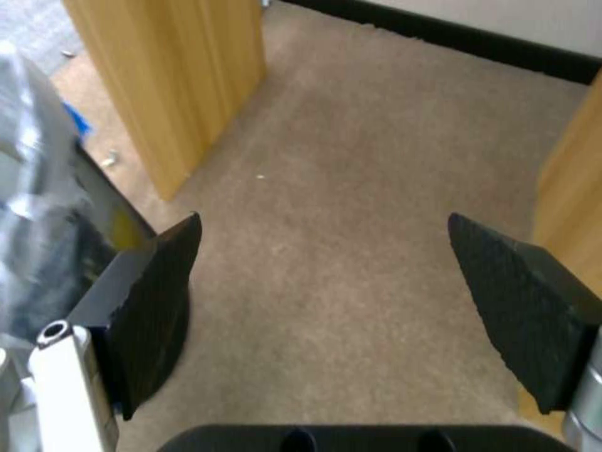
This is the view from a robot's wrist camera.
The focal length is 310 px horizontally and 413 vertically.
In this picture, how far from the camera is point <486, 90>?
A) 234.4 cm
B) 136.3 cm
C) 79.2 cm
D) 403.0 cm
C) 79.2 cm

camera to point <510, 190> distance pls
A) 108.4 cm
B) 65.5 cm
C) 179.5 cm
B) 65.5 cm

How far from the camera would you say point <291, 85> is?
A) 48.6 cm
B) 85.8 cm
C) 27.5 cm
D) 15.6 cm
B) 85.8 cm

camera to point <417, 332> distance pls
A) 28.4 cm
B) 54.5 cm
B) 54.5 cm

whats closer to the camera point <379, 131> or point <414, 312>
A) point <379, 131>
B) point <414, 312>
B) point <414, 312>

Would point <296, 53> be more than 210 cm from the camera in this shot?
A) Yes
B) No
B) No

